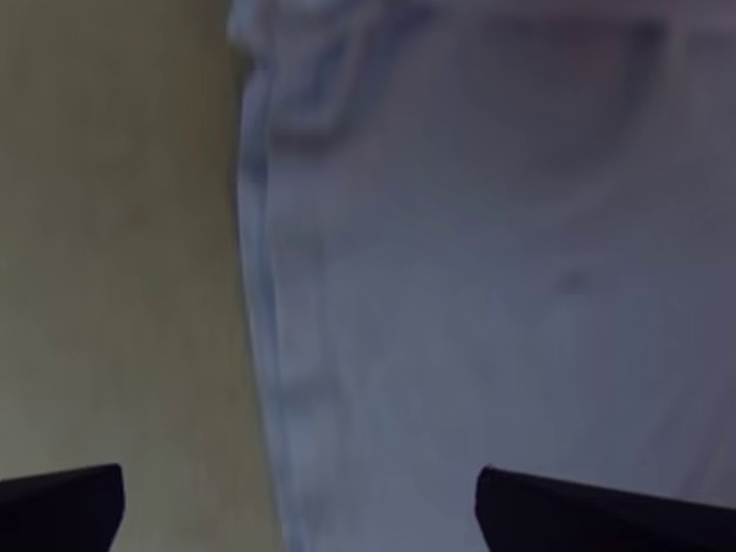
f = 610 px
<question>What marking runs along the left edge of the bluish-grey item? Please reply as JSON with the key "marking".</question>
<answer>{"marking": "seam"}</answer>
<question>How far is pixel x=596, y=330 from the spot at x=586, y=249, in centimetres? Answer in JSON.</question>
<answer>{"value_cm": 3.4}</answer>
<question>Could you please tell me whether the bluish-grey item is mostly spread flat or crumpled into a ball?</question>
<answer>Mostly spread flat</answer>
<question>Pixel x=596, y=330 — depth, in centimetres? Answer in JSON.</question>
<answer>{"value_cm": 24.1}</answer>
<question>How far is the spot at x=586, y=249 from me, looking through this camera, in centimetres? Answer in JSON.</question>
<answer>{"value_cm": 24.4}</answer>
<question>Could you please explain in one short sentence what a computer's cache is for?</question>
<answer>A cache keeps frequently used data close at hand so that it can be accessed more quickly.</answer>
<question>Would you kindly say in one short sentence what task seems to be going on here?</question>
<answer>The gripper seems to be approaching a piece of cloth or clothing to handle it.</answer>
